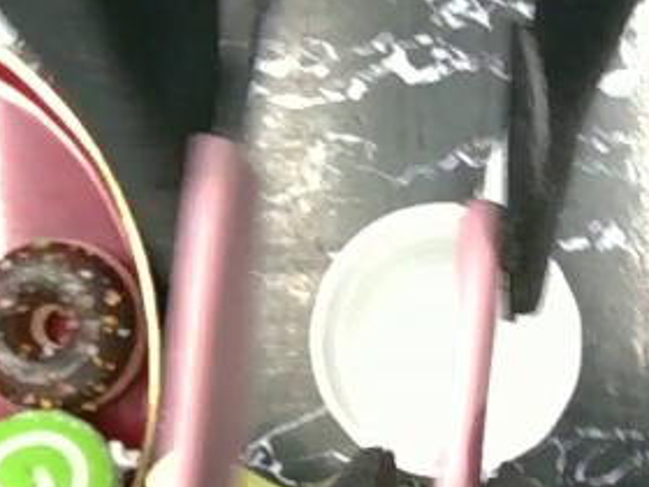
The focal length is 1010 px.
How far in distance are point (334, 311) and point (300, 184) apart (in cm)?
10.7

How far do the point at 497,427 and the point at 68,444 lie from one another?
168mm

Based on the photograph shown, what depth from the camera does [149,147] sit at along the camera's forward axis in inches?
5.18

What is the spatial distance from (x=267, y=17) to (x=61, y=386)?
17.1cm

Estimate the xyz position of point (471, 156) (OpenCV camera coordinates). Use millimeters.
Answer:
(61, -35, 415)

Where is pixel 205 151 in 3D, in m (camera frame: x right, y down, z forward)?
(-0.016, -0.012, 0.143)

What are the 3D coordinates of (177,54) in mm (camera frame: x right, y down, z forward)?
(-18, -24, 136)

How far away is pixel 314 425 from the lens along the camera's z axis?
0.41m

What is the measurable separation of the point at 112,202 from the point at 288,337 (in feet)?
0.29

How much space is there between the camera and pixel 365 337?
0.33m

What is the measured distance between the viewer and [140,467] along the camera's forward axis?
392 mm

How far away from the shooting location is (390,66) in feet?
1.39

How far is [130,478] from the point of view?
396 mm

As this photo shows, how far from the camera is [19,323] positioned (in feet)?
1.33

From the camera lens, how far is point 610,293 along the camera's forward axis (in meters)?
0.40

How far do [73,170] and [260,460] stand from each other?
142 millimetres

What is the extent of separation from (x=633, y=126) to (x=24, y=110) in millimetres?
251

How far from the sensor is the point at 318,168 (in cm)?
42.4
